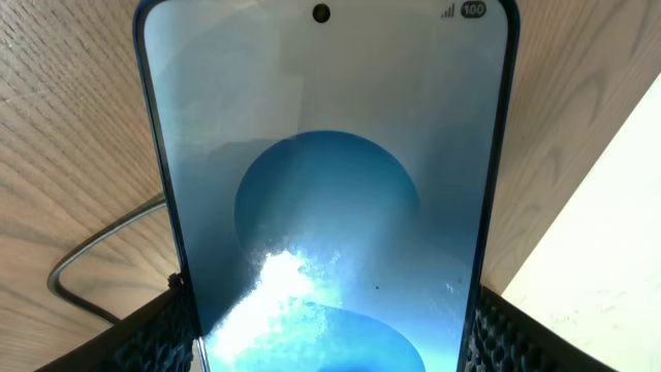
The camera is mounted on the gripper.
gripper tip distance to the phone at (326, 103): 5.7 cm
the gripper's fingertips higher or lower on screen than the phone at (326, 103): lower
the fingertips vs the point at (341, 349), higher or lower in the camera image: higher
